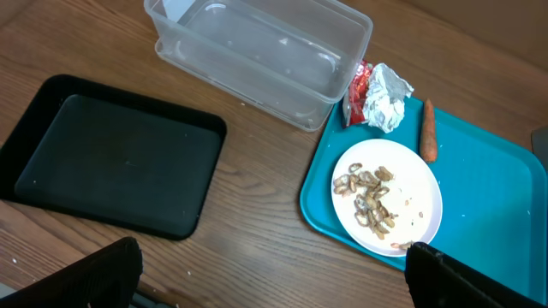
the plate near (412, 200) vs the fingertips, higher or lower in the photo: higher
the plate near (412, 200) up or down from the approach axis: down
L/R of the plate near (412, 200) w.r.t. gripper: right
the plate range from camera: 45 centimetres
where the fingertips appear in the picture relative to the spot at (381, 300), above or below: above
